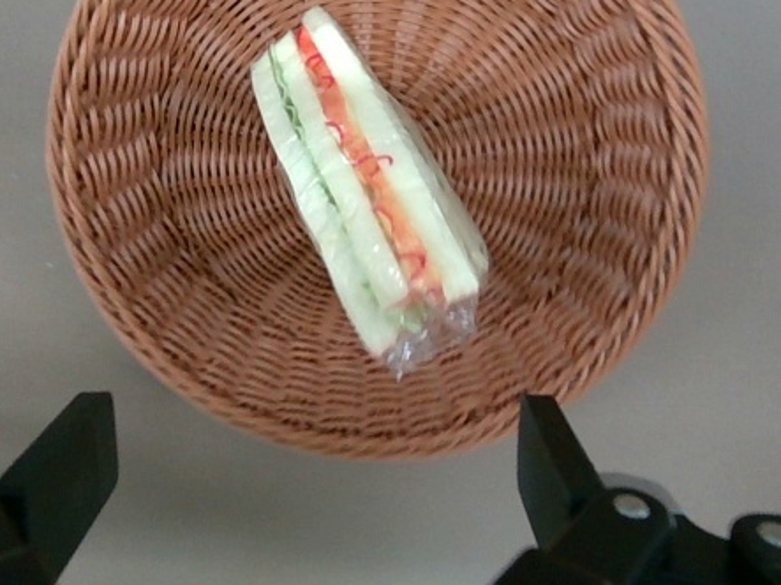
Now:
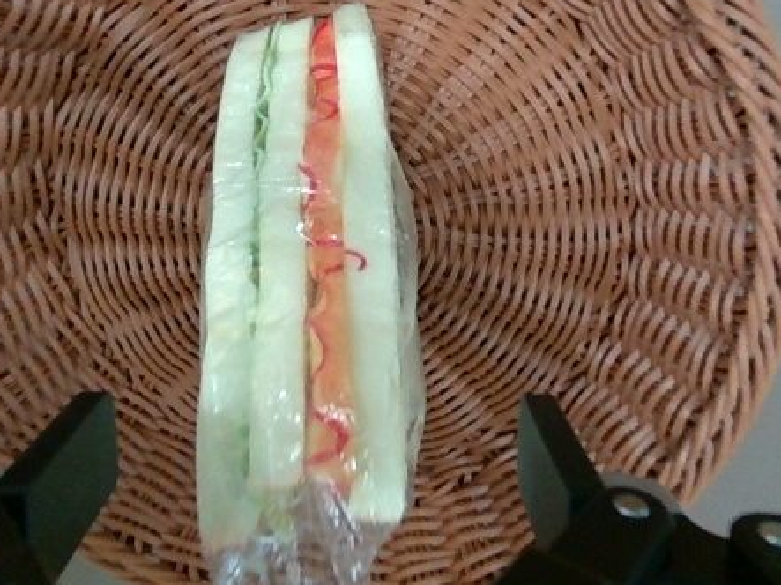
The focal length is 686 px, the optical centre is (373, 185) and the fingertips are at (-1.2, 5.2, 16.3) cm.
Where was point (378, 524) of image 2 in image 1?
[466, 298]
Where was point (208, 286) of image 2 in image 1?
[305, 217]
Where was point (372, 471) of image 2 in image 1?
[448, 269]
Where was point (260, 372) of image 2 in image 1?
[358, 246]
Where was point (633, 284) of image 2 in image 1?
[601, 169]
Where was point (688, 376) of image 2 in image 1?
[643, 226]
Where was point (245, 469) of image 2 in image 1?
[375, 303]
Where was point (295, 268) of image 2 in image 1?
[350, 181]
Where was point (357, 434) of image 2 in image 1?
[429, 252]
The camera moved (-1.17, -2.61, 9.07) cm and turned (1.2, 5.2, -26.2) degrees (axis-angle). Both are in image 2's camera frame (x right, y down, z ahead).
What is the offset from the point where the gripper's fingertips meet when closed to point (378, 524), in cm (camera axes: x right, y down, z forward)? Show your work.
In image 1: (466, 298)
Lens distortion: small
Corrected for the turn = (466, 298) rotated by (-1.2, -5.2, 26.2) degrees = (343, 327)
Shift in y = 327 - 524 = -197 px
Pixels from centre = 327 - 185 = 142 px
Depth = (focal length * move down - pixels from centre * move ahead) / shift = (686 * (-2.61) - 142 * 9.07) / (-197) = (-1790.46 - 1287.94) / (-197) = -3078.4 / (-197) = 15.6 cm
Right of the camera = (x - centre x) * depth / focal length = (378 - 373) * 15.6 / 686 = 0.1 cm
Down from the camera = (y - centre y) * depth / focal length = (524 - 185) * 15.6 / 686 = 7.7 cm
Offset = (right, down, depth) - fingertips = (0.1, 7.7, 15.6) - (-1.2, 5.2, 16.3) = (1.3, 2.5, -0.7) cm
Between the fingers? no
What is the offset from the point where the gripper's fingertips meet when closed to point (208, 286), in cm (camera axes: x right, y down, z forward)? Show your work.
In image 1: (305, 217)
Lens distortion: small
Corrected for the turn = (305, 217) rotated by (-1.2, -5.2, 26.2) degrees = (233, 184)
Shift in y = 184 - 286 = -102 px
Pixels from centre = 184 - 185 = -1 px
Depth = (focal length * move down - pixels from centre * move ahead) / shift = (686 * (-2.61) - (-1) * 9.07) / (-102) = (-1790.46 - (-9.07)) / (-102) = -1781.39 / (-102) = 17.5 cm
Right of the camera = (x - centre x) * depth / focal length = (208 - 373) * 17.5 / 686 = -4.2 cm
Down from the camera = (y - centre y) * depth / focal length = (286 - 185) * 17.5 / 686 = 2.6 cm
Offset = (right, down, depth) - fingertips = (-4.2, 2.6, 17.5) - (-1.2, 5.2, 16.3) = (-3.0, -2.6, 1.2) cm
Between the fingers? no
